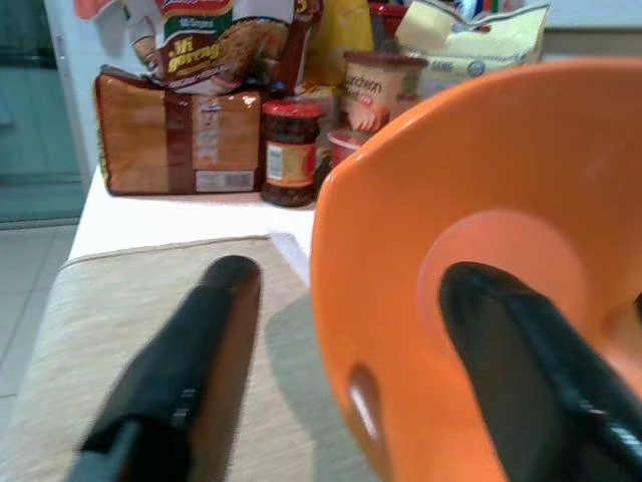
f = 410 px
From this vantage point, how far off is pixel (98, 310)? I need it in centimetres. It's 26.9 centimetres away.
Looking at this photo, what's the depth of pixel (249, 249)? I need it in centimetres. About 36.0 centimetres from the camera.
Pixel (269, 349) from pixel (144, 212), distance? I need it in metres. My estimate is 0.244 metres.
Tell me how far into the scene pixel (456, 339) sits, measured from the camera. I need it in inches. It's 3.8 inches away.
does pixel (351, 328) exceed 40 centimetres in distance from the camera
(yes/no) No.
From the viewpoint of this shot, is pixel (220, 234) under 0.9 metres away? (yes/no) Yes.
